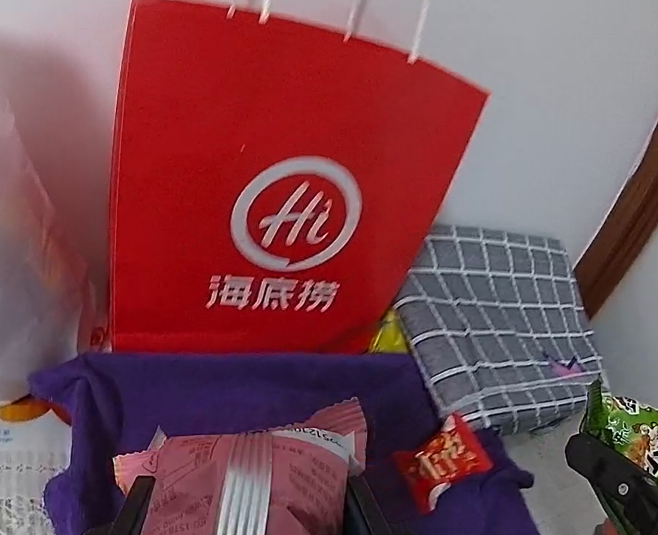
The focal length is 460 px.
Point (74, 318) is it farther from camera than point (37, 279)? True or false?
True.
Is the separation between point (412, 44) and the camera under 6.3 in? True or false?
False.
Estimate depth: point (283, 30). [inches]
8.4 in.
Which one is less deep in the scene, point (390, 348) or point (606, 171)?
Point (390, 348).
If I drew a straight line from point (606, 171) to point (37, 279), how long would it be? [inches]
27.0 in.
